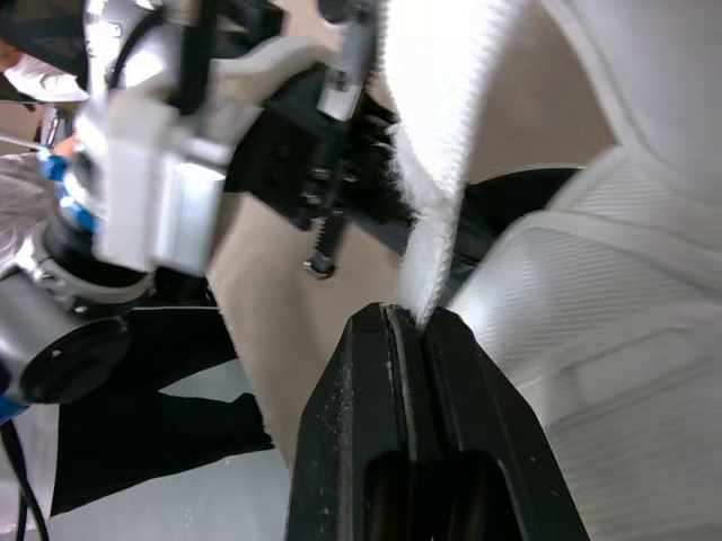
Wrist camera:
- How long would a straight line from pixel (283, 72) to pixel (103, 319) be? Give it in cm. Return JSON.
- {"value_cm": 18.5}
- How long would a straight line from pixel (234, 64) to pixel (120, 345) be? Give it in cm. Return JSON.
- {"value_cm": 20.4}
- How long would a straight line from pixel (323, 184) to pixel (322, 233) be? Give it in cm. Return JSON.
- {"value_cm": 4.1}
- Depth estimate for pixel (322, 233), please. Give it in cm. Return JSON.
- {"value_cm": 18.2}
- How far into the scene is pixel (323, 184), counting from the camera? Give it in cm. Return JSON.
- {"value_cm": 14.3}
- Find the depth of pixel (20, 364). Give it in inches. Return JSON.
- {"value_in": 9.0}
